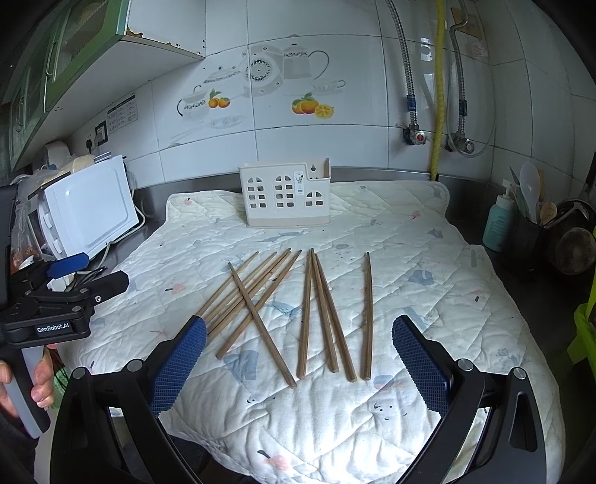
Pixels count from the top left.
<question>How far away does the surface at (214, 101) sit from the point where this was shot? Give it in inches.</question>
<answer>Approximately 18.9 in.</answer>
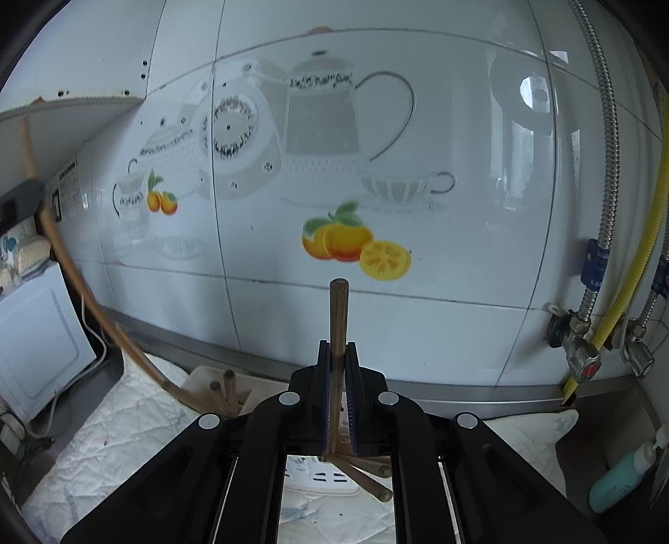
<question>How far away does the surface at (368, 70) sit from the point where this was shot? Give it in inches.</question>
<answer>Approximately 6.2 in.</answer>
